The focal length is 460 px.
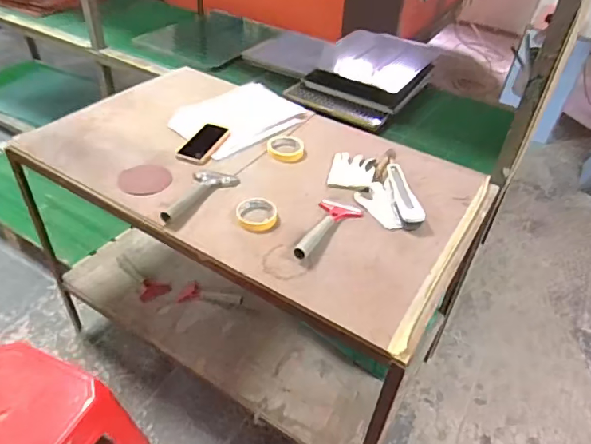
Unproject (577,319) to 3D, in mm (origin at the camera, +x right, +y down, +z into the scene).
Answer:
(1167, 400, 1887)

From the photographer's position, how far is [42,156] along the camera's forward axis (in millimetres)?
1159

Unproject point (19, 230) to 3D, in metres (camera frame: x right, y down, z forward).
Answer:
(-1.185, 0.036, 2.034)

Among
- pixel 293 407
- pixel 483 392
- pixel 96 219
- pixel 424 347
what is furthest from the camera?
pixel 96 219

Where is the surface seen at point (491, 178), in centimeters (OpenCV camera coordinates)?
(51.3, -11.4, 119.9)

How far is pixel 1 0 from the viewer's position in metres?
2.281

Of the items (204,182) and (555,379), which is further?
(555,379)

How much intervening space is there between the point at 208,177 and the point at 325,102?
0.614 metres

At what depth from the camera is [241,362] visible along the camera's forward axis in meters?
1.393

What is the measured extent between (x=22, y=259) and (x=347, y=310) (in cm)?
167.6

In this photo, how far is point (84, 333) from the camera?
169.7 centimetres

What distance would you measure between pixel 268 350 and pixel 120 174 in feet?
2.207

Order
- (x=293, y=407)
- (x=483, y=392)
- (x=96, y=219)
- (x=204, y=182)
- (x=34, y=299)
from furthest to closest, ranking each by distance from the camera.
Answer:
(x=96, y=219) > (x=34, y=299) > (x=483, y=392) > (x=293, y=407) > (x=204, y=182)

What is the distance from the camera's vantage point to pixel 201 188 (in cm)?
107.9

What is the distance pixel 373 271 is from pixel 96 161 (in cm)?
73.1

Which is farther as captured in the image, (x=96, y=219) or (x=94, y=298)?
(x=96, y=219)

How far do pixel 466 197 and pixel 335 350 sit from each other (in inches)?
24.14

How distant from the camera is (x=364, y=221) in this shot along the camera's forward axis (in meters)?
1.022

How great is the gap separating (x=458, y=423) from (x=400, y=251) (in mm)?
857

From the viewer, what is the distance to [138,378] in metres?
1.592

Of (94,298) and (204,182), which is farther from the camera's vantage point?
(94,298)

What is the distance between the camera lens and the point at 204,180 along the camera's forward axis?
1099 millimetres

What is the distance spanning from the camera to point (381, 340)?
79.5 cm
